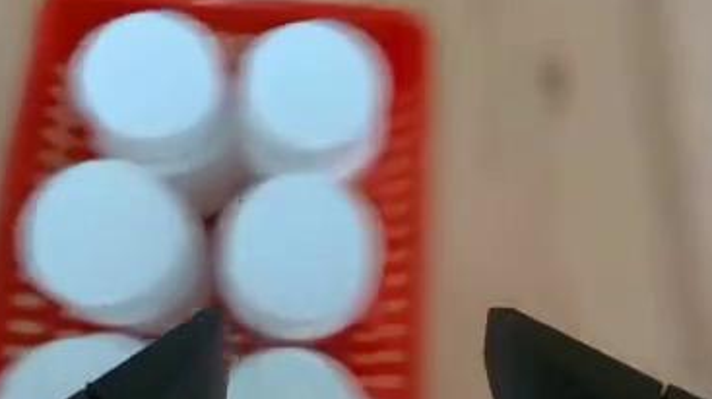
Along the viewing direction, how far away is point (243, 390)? 13.8cm
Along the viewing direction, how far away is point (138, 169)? 15.2cm
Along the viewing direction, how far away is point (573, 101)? 24.7cm
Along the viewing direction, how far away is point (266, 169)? 16.9cm
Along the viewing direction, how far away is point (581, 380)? 7.9cm
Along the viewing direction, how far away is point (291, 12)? 18.1cm
